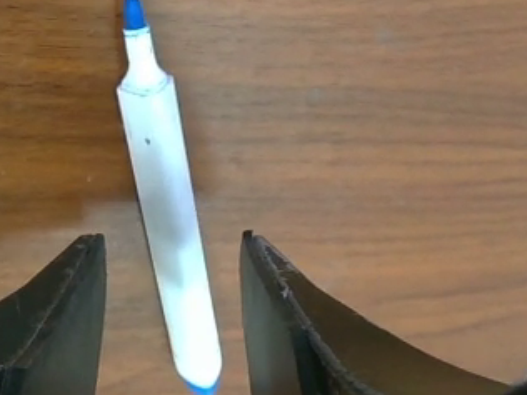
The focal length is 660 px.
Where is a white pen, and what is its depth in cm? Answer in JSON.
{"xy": [154, 137], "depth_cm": 14.7}
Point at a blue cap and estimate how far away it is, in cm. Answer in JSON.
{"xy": [132, 5], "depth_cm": 13.5}
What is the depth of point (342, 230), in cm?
18.4
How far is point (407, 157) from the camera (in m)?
0.178
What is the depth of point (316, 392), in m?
0.068
